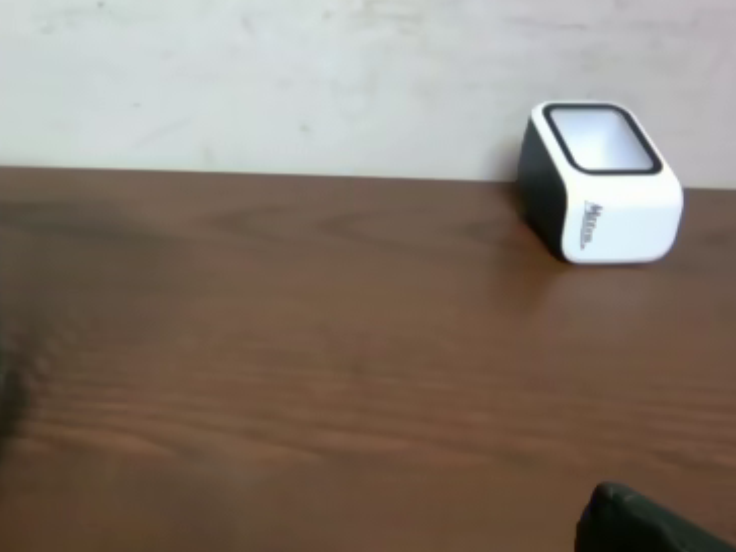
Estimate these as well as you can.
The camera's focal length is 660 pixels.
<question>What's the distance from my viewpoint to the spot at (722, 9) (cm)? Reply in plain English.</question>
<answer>Approximately 59.0 centimeters.</answer>
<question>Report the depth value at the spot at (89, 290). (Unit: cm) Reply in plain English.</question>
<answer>Approximately 42.1 centimeters.</answer>
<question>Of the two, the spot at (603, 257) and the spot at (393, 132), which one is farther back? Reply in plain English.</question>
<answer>The spot at (393, 132) is further away.</answer>
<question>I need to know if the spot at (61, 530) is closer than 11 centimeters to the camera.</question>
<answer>no</answer>
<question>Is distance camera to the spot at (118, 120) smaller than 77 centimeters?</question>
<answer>yes</answer>
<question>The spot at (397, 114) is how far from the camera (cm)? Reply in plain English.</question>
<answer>Somewhere near 59.7 centimeters.</answer>
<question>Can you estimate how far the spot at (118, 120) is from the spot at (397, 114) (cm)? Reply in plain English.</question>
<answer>Estimated: 25.0 centimeters.</answer>
